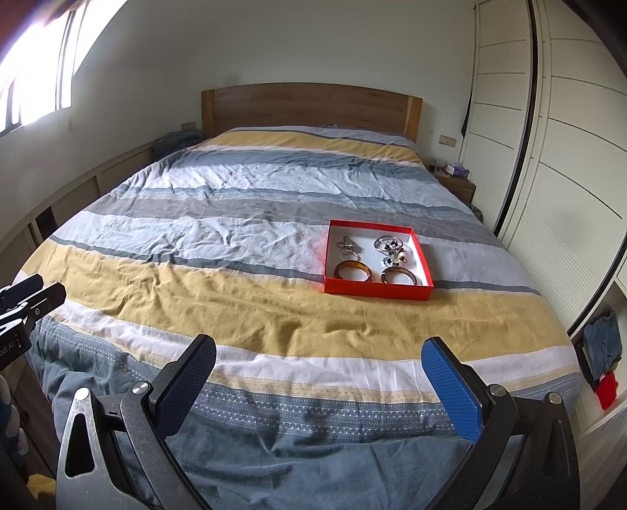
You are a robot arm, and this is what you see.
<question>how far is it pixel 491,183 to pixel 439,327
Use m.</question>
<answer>1.653 m</answer>
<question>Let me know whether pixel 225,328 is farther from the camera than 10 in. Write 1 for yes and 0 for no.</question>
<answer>1</answer>
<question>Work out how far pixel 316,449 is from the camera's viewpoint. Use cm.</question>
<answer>22.8 cm</answer>
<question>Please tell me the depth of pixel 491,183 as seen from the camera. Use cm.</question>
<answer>138.7 cm</answer>
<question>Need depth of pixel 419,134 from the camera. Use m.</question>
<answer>1.748 m</answer>
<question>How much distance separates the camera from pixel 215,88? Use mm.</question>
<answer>1530 mm</answer>
